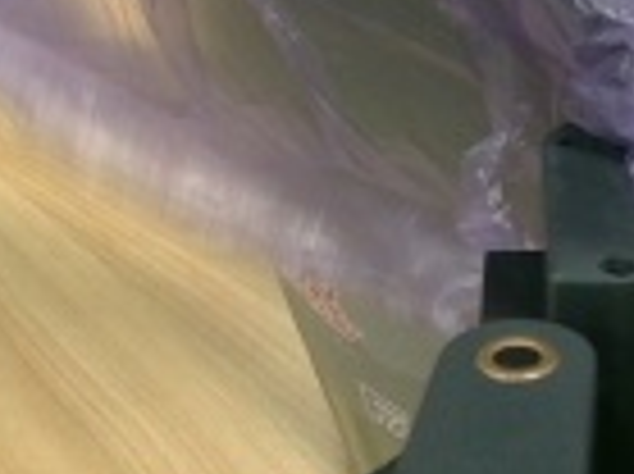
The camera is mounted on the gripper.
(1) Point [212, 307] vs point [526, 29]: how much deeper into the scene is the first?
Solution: 23.3 centimetres
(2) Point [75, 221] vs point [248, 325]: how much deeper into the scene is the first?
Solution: 5.2 centimetres
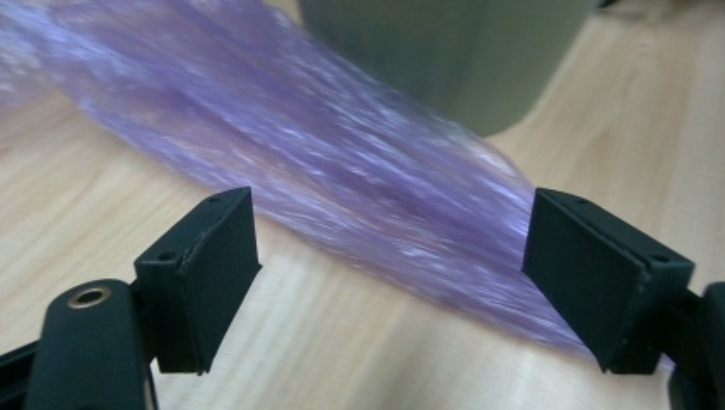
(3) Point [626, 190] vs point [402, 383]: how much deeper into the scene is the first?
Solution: 5.5 centimetres
